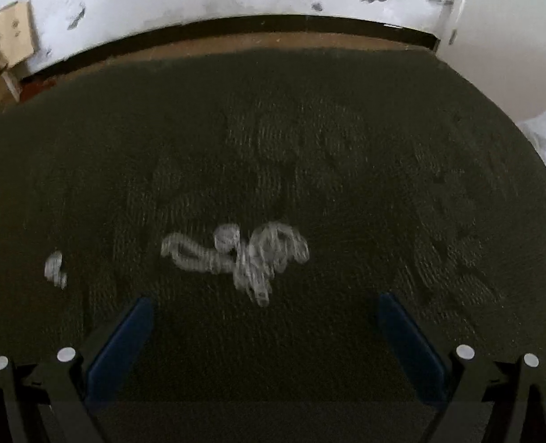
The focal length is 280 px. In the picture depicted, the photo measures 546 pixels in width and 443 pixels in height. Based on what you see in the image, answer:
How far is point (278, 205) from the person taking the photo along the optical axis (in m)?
0.134

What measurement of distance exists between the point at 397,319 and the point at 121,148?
177 millimetres

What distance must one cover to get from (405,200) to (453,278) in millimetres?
50

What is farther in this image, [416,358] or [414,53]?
[414,53]

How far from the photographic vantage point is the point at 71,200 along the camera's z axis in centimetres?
13.3

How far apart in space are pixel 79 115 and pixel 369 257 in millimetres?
236

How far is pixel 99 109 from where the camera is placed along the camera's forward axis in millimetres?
175

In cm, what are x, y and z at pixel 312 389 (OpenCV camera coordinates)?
(1.6, 6.7, 9.4)

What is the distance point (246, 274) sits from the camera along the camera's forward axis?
0.383 feet

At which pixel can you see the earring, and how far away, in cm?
[55, 268], 11.2 cm

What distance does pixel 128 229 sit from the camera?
125mm

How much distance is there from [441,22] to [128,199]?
5.879 ft

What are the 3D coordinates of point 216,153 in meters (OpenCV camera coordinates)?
(-0.032, -0.038, 0.150)

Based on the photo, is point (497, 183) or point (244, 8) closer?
point (497, 183)

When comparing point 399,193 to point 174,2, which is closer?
point 399,193

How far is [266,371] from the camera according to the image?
97 mm

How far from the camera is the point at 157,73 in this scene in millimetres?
196

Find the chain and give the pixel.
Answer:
(238,255)

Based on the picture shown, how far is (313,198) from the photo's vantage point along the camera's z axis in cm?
13.7
